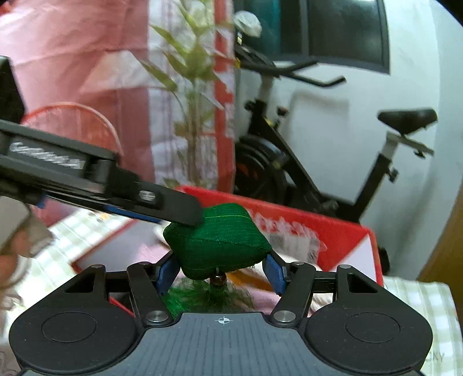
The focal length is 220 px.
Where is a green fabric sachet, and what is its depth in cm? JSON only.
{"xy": [227, 242], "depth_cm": 11.8}
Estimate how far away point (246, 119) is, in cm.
103.7
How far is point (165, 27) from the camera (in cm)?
52.0
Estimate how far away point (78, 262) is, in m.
0.192
